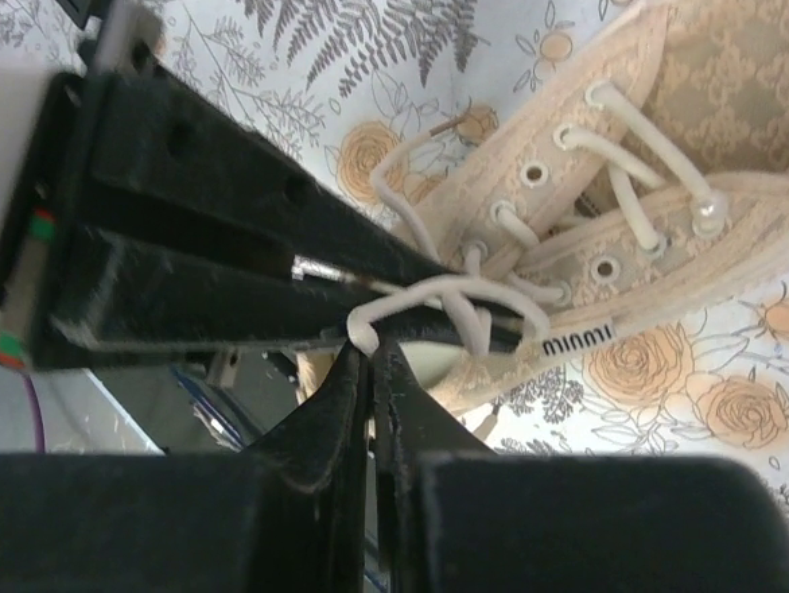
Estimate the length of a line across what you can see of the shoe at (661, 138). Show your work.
True span ≈ 9.1 cm
Endpoints: (589, 43), (766, 278)
Apparent span = sqrt((766 - 589)^2 + (278 - 43)^2) = 294 px
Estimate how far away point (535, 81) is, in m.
0.240
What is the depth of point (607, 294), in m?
0.180
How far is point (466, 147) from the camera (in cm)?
25.9
